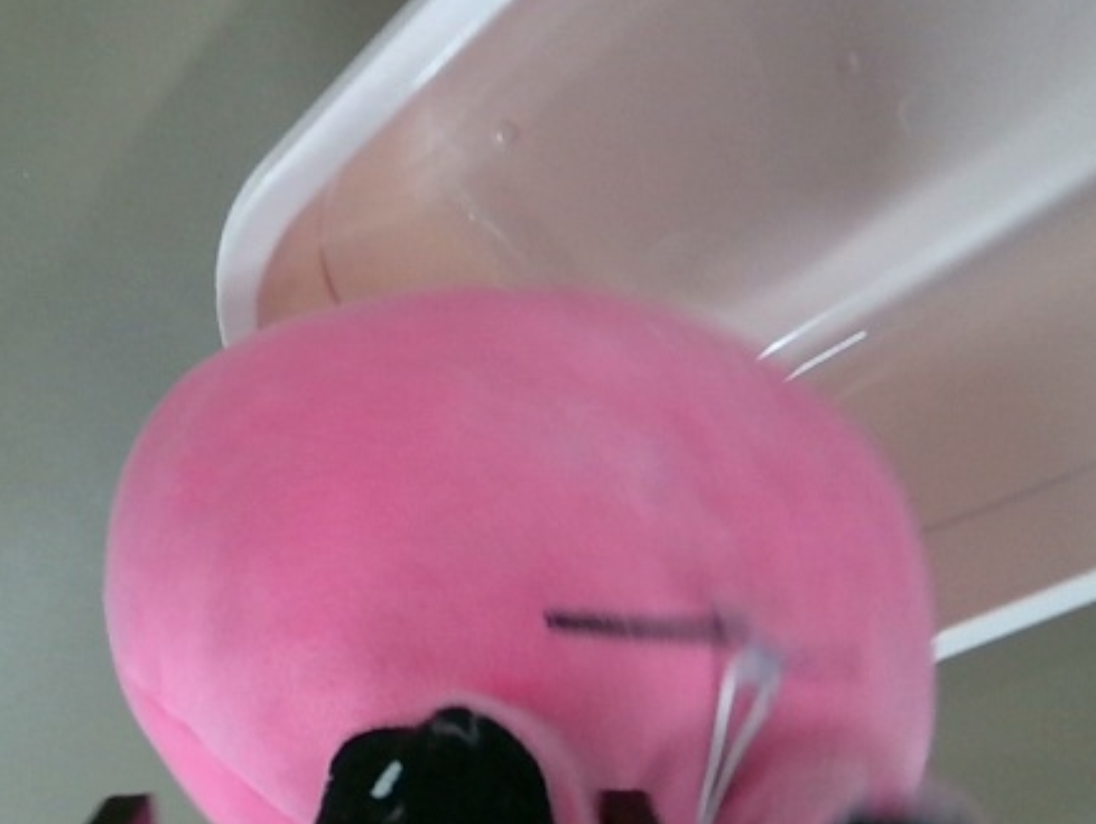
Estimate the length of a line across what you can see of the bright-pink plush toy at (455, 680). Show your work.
Actual size ~ 14.7 cm
Edge pixels: (195, 798), (892, 483)
Apparent size = sqrt((892 - 195)**2 + (798 - 483)**2) = 765 px
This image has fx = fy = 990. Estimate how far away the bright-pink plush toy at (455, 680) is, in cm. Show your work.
Distance = focal length * actual size / apparent size = 990 * 14.7 / 765 = 19.0 cm
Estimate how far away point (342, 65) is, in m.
0.354
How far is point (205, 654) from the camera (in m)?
0.175
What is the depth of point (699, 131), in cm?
34.9
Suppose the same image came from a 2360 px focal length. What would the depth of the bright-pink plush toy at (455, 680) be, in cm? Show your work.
Distance = focal length * actual size / apparent size = 2360 * 14.7 / 765 = 45.3 cm
